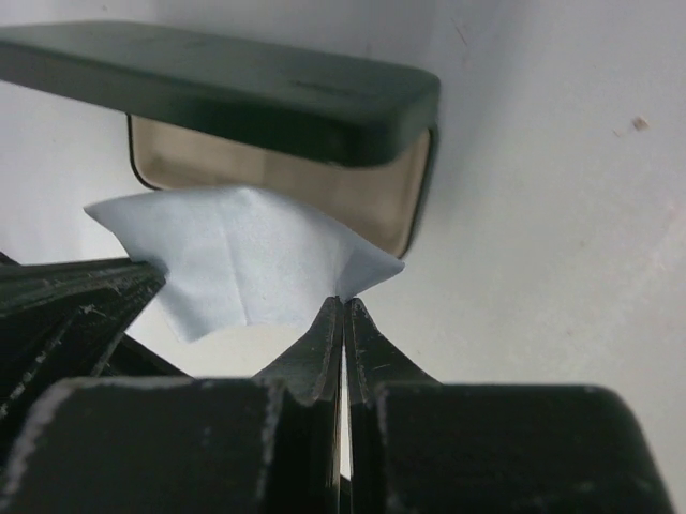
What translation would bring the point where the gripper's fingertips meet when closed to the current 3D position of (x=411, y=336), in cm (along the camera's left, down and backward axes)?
(-3.3, 2.2, -6.3)

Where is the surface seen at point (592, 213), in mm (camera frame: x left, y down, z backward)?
(-94, -18, -159)

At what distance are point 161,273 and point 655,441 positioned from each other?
225 mm

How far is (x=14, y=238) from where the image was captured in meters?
0.335

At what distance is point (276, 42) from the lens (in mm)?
187

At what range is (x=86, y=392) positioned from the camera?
0.034 meters

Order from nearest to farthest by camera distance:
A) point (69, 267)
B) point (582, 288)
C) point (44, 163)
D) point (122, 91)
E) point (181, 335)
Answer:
point (122, 91), point (69, 267), point (582, 288), point (181, 335), point (44, 163)

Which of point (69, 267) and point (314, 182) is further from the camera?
point (314, 182)

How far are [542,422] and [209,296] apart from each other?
0.567 feet

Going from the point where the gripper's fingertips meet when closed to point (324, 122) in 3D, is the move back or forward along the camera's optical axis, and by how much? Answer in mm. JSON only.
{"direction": "back", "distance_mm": 45}

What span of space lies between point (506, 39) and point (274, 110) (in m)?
0.097

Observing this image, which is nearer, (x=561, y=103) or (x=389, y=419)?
(x=389, y=419)

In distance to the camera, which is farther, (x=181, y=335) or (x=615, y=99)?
(x=181, y=335)

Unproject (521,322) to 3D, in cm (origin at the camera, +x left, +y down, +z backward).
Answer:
(-7.7, 2.8, -18.6)

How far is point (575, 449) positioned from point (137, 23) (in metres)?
0.243

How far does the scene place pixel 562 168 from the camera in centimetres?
15.8

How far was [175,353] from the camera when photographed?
0.302 metres

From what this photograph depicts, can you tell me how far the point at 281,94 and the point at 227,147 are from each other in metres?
0.111

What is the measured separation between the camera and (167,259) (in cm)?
17.5

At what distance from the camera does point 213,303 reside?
18.9 cm

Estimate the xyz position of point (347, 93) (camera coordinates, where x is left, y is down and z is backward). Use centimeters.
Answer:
(0.0, -4.8, -12.0)

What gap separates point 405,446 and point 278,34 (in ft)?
0.641

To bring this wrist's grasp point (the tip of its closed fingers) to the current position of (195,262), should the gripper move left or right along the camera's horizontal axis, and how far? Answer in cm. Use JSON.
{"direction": "left", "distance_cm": 6.3}

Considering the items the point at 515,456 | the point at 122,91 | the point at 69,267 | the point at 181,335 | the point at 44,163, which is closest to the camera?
the point at 515,456

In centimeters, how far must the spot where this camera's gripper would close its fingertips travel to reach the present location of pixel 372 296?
6.6

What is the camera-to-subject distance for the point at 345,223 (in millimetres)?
203

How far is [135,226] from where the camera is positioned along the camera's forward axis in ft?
0.546
